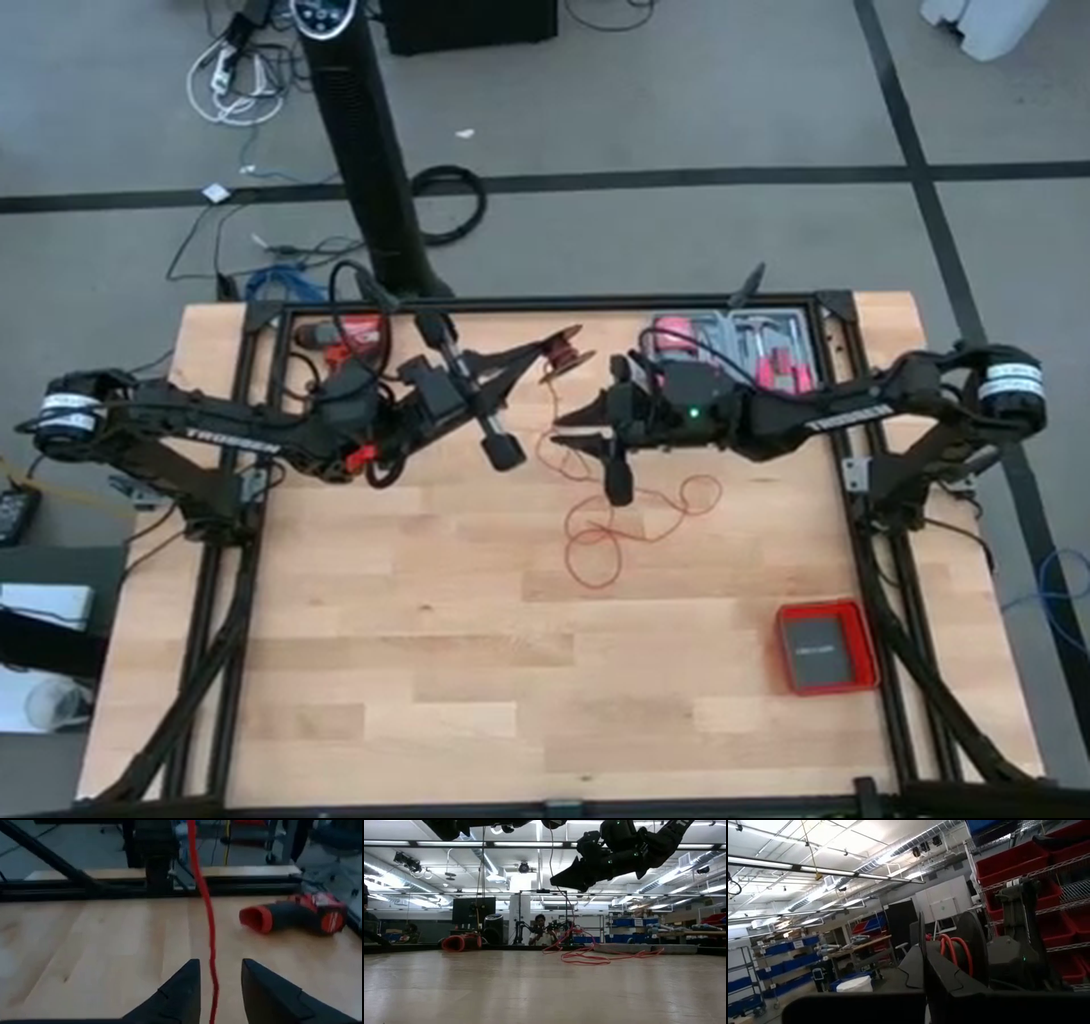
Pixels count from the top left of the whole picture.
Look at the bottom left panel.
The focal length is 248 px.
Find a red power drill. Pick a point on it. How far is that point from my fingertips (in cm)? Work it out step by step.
Where the fingertips would meet: pixel (221, 968), depth ≈ 10.9 cm
Red power drill: pixel (298, 914), depth ≈ 42.3 cm
Forward = object depth − fingertip depth = 42.3 − 10.9 = 31.4 cm
Right of the fingertips ≈ 16.3 cm
Down from the fingertips ≈ -3.9 cm
Distance = √(forward² + right² + down²) = √(31.4² + 16.3² + (-3.9)²) = 35.6 cm
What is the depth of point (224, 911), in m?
0.504
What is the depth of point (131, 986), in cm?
33.5
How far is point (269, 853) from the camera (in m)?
3.003
